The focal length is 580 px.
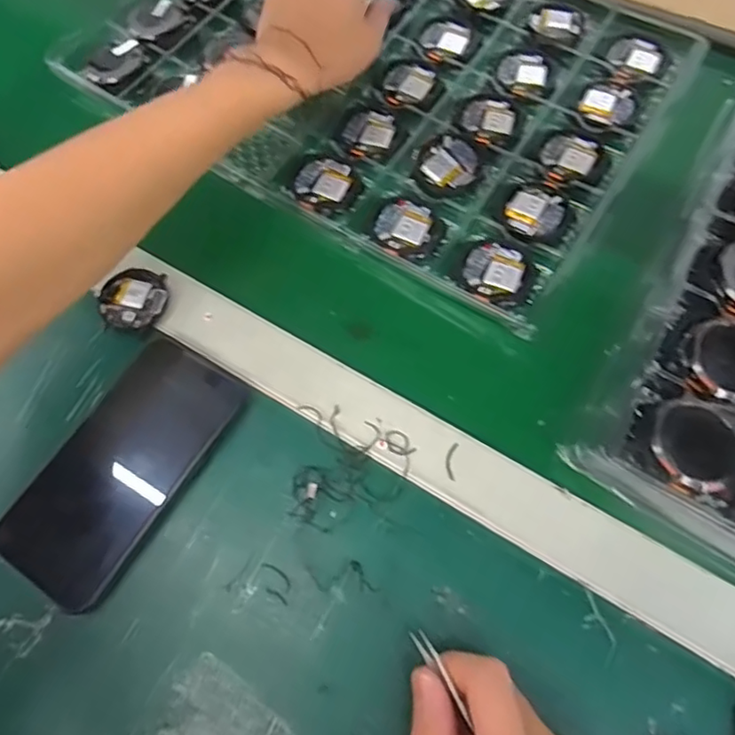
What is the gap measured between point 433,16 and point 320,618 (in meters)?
0.457

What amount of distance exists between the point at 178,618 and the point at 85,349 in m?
0.173

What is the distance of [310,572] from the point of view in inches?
12.91

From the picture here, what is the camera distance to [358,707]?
0.310m

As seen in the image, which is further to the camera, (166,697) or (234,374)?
(234,374)

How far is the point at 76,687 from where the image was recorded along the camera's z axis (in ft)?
1.020

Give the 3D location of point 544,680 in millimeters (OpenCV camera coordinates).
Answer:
(89, 157, 314)

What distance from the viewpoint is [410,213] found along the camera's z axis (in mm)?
405

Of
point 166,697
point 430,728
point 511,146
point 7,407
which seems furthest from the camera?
point 511,146

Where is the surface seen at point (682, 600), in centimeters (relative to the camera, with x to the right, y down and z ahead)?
(16.6, 12.2, 32.7)

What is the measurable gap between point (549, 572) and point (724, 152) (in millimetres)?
294

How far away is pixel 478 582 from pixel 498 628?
0.023 m

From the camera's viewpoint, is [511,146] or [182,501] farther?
[511,146]

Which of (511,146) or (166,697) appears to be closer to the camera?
(166,697)

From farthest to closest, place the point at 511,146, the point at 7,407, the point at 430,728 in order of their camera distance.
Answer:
1. the point at 511,146
2. the point at 7,407
3. the point at 430,728

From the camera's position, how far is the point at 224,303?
37.7 centimetres

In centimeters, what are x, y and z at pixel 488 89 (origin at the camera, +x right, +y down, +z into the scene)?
(9.4, -21.9, 44.2)

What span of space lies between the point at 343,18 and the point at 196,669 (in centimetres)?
39.8

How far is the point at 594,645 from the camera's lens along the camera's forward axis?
12.55 inches

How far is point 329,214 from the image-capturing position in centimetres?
40.7

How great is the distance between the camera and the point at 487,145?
1.379ft

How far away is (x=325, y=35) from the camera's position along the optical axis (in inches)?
14.29

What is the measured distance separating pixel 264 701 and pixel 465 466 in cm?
16.0
